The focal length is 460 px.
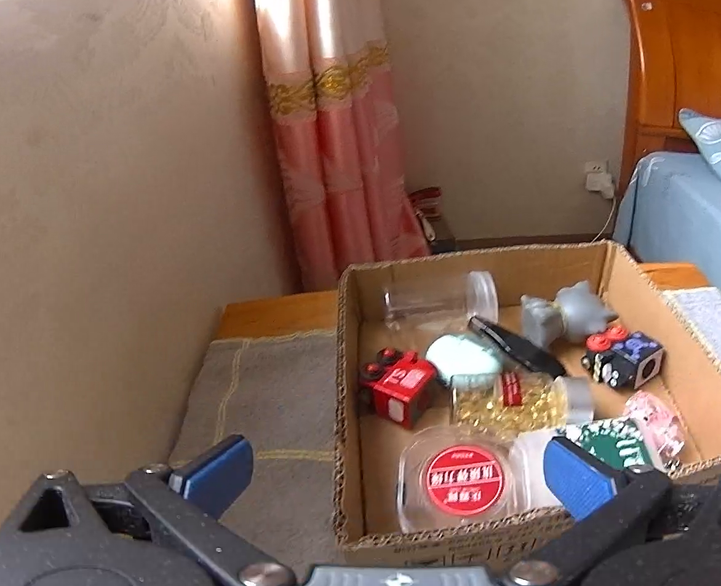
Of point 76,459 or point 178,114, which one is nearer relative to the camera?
point 76,459

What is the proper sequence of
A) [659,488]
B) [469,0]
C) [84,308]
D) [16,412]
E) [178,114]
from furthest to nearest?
[469,0]
[178,114]
[84,308]
[16,412]
[659,488]

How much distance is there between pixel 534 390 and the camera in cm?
27.0

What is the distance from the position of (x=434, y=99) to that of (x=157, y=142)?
1051mm

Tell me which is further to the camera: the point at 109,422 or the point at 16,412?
the point at 109,422

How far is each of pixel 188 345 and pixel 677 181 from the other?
1.131 metres

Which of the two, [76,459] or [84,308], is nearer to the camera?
[76,459]

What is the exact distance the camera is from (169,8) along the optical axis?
14.89 inches

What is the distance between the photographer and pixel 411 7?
109.8 cm

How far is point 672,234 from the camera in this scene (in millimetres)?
961

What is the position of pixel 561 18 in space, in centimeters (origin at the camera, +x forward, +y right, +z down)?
(107.4, 56.3, -82.0)

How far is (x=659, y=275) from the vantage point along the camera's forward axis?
44.8 cm

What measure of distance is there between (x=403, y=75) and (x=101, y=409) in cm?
121.3

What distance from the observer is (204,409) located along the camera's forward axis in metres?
0.372

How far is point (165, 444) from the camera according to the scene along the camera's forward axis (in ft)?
1.125

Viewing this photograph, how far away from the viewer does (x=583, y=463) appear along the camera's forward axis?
0.337 ft

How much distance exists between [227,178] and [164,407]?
0.313 m

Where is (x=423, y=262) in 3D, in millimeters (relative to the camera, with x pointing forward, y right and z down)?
(392, 54, -26)

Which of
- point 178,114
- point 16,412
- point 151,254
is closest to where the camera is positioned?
point 16,412

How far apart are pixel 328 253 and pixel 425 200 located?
2.219 feet

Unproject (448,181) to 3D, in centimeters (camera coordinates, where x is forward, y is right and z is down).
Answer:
(139.3, 26.9, -35.4)

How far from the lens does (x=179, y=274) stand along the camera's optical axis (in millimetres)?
415

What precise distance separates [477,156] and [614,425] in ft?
4.040
